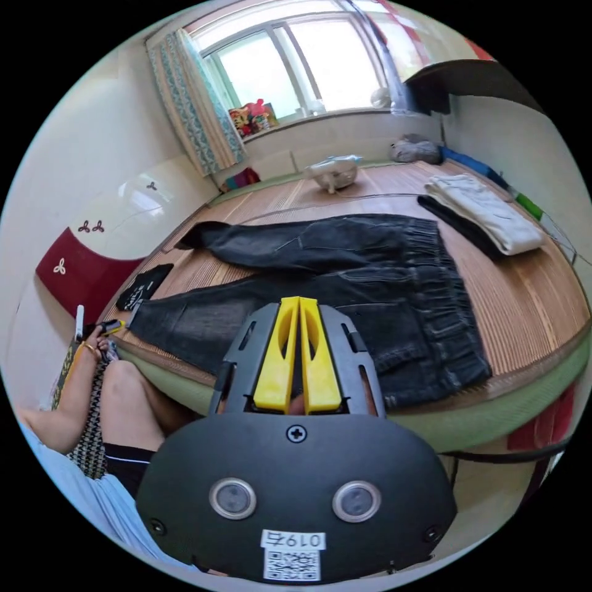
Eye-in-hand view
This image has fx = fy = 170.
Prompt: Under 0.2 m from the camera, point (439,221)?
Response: Nope

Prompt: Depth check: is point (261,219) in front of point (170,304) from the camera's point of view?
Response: Nope

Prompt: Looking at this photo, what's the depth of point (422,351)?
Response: 0.221 m

